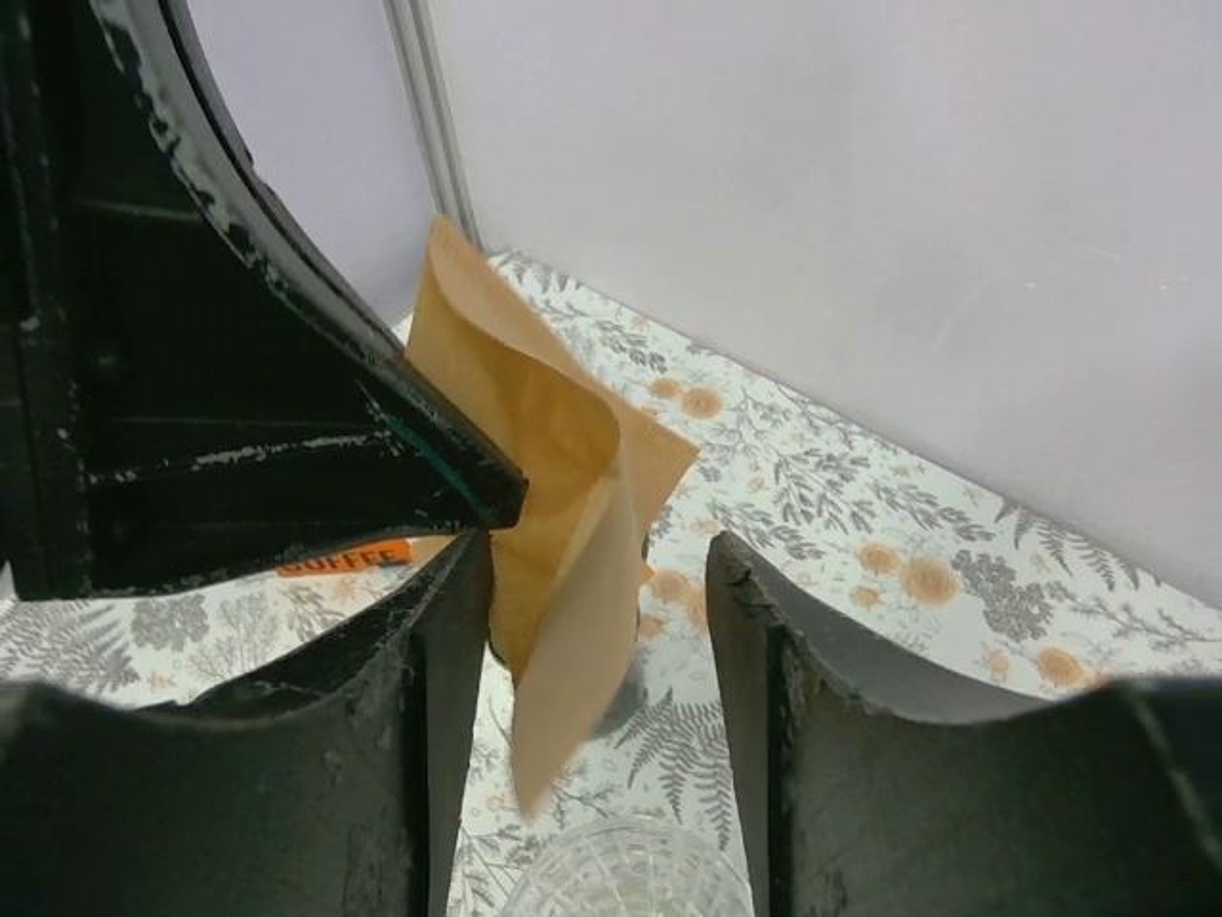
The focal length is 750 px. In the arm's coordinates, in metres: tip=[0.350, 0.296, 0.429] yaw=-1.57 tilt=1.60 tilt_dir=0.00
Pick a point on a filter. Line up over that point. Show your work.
Filter: pixel (556, 505)
Where the gripper would land: (598, 558)
Error right in the picture ~ -0.009 m
Error up in the picture ~ 0.010 m
Picture right, in the arm's axes = (cos(yaw), sin(yaw)) = (cos(-1.57), sin(-1.57)) = (0.001, -1.000)
Picture up, in the arm's axes = (-sin(yaw), cos(yaw)) = (1.000, 0.001)
Move = error right * picture right + error up * picture up = -0.009 * (0.001, -1.000) + 0.010 * (1.000, 0.001) = (0.010, 0.009) m
Goal = tip + move = (0.350, 0.296) + (0.010, 0.009) = (0.360, 0.305) m
Distance to move = sqrt(0.010**2 + 0.009**2) = 0.013 m
Lined up to begin with (within 0.02 m)? 0.013 < 0.02, so yes
